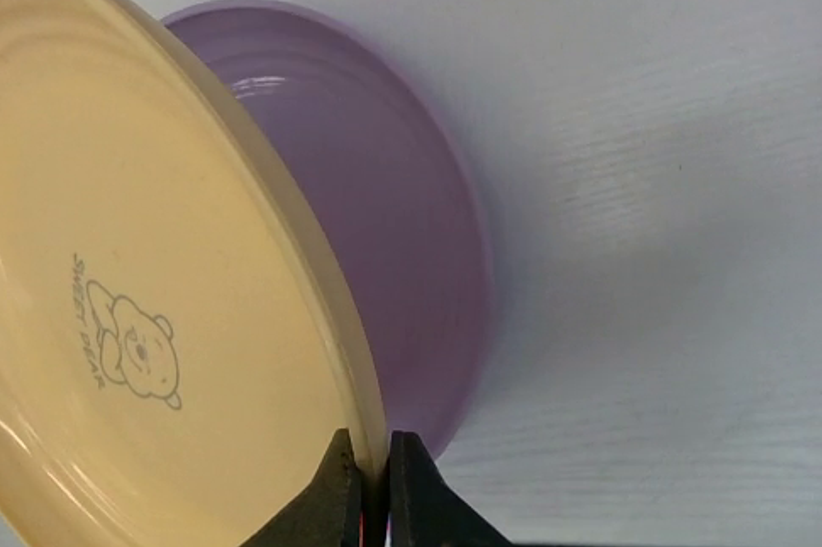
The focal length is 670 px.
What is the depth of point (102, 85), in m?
0.147
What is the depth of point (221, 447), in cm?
18.0
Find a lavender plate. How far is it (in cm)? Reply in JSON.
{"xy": [375, 163], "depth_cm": 24.2}
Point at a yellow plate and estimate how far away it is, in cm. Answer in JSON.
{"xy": [111, 285], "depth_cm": 17.9}
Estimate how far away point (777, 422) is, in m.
0.213
